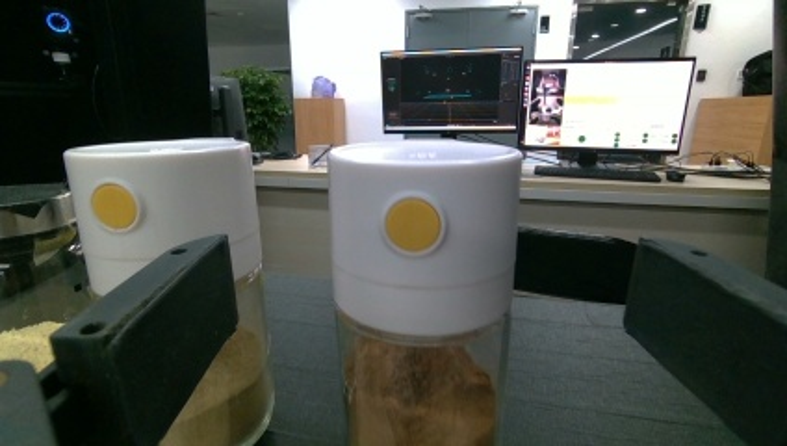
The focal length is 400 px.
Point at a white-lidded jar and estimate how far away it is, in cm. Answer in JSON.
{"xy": [424, 192], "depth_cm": 9.8}
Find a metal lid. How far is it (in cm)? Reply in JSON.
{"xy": [36, 207], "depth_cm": 16.7}
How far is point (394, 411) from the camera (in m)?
0.121
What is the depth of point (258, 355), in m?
0.162
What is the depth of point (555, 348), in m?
0.242
